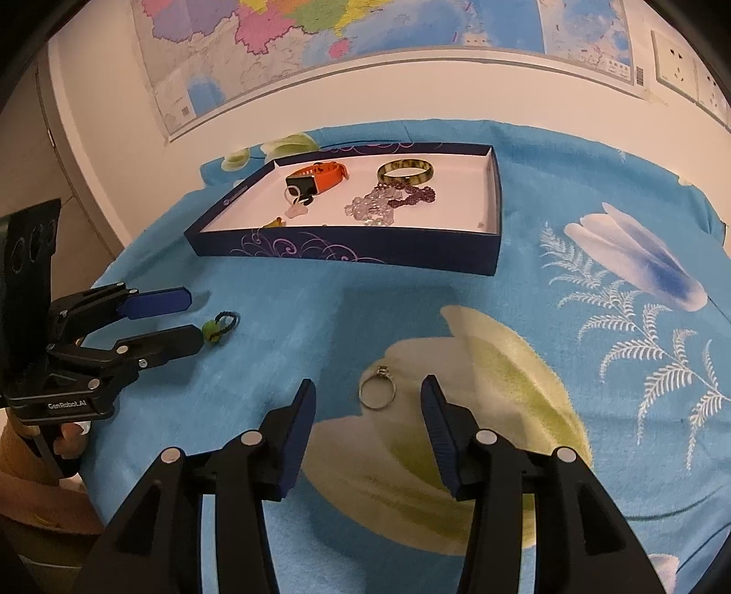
Of point (x=443, y=272) and point (x=365, y=185), the more remote from the camera is point (x=365, y=185).
Of point (x=321, y=87) and point (x=576, y=241), the more remote from the camera is point (x=321, y=87).
Of point (x=405, y=160) and point (x=537, y=265), the more remote from the camera is point (x=405, y=160).
Going straight from point (x=576, y=241) to point (x=365, y=185) covers 8.4 inches.
From the lens, point (x=302, y=306) is about 7.0 inches away.
In the real scene, point (x=302, y=306) and point (x=405, y=160) are separated by 8.8 inches, point to point.
Taking depth into account, point (x=321, y=87) and point (x=537, y=265) are 15.4 inches apart.
